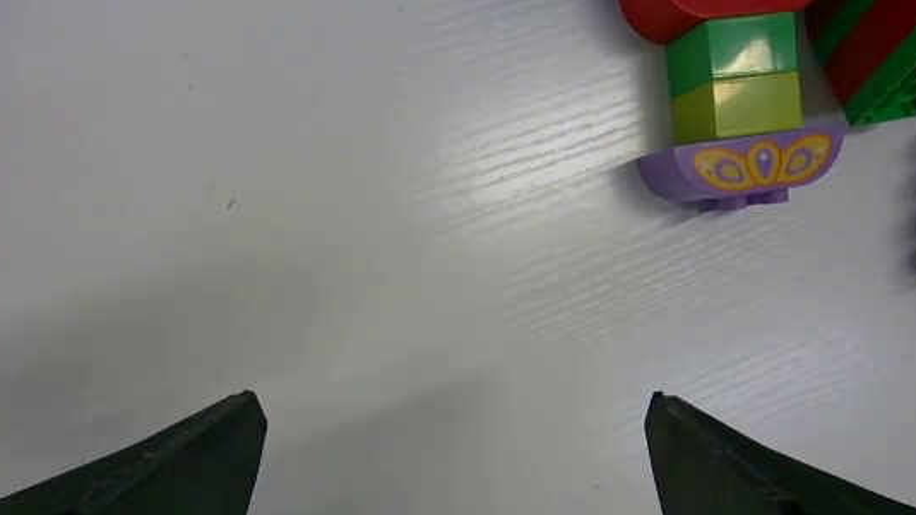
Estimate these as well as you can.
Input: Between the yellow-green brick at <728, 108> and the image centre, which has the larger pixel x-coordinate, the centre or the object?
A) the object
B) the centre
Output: A)
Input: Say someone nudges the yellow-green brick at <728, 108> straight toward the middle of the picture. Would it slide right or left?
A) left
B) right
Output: A)
